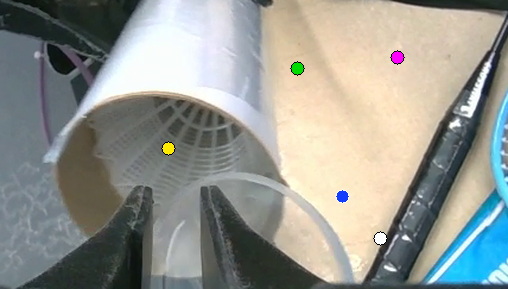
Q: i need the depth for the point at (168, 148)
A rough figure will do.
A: Roughly 20 cm.
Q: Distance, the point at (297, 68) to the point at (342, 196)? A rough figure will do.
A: Roughly 11 cm.
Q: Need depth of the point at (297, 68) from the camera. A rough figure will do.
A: Roughly 45 cm.
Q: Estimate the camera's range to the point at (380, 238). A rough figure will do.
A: Roughly 40 cm.
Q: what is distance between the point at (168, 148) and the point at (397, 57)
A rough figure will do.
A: Roughly 26 cm.
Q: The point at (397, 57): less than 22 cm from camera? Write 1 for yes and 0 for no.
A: 0
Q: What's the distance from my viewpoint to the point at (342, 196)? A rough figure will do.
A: Roughly 41 cm.
